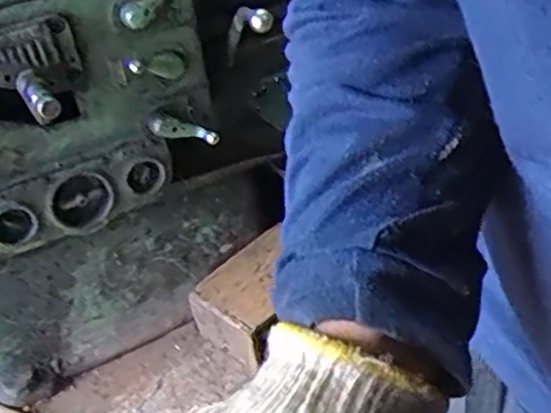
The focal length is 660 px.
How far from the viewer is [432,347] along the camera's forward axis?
229mm

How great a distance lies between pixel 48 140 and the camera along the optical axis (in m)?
1.091

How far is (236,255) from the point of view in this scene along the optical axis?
4.726 feet

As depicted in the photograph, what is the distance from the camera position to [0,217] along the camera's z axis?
3.615ft

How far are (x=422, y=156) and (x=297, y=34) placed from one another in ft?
0.303

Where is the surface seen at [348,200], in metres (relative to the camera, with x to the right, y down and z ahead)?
(0.028, -0.002, 0.252)

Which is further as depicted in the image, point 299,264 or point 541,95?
point 299,264

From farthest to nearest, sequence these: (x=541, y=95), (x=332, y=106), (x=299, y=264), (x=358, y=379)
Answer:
(x=332, y=106) → (x=299, y=264) → (x=358, y=379) → (x=541, y=95)

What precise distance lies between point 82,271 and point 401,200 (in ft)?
3.873

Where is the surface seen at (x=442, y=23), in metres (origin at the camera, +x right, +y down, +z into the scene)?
(0.071, -0.078, 0.281)

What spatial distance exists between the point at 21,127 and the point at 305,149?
884mm

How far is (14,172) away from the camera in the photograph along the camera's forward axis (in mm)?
1087

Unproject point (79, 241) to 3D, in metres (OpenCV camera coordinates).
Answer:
(-0.379, 0.068, 1.309)

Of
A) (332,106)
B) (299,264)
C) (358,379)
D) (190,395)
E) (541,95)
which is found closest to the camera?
(541,95)

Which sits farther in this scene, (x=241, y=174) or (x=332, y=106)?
(x=241, y=174)

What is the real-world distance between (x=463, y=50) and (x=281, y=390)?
0.536 ft

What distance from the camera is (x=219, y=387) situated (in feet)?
4.424

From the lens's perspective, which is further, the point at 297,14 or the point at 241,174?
the point at 241,174

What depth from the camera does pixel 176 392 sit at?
1.349 m

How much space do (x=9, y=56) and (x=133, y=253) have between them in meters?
0.515

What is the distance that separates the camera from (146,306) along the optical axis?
1.444m

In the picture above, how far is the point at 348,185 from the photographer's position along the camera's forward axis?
0.257 metres

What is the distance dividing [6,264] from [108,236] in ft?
0.621
